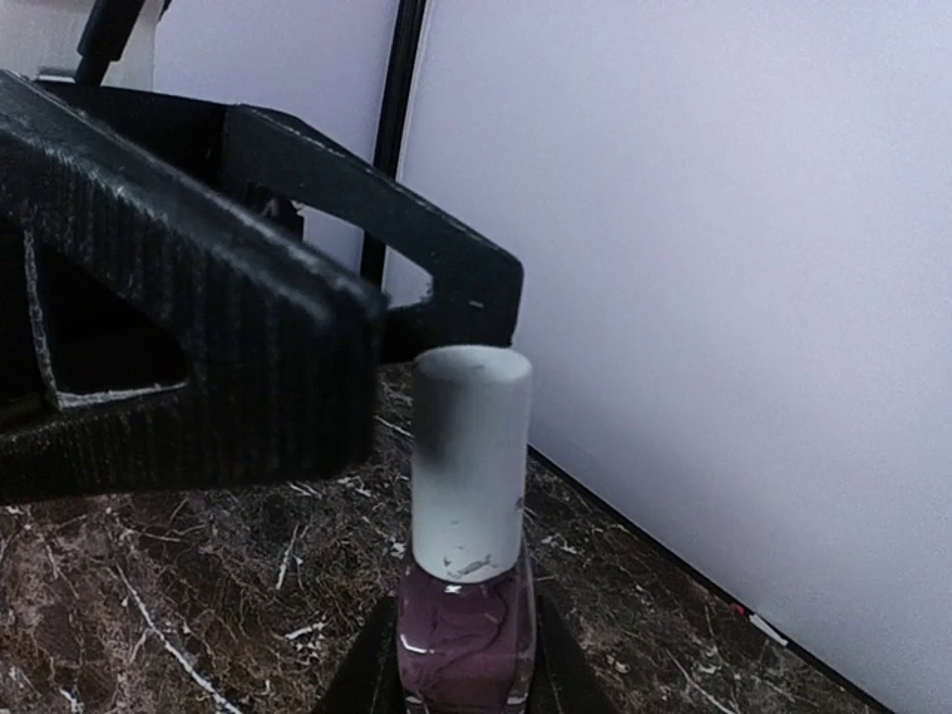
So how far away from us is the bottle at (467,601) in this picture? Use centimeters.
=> 6.8 centimeters
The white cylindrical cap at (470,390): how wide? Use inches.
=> 0.6 inches
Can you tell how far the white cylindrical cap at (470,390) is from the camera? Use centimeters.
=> 5.9 centimeters
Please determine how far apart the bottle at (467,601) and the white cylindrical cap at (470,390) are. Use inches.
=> 1.3 inches
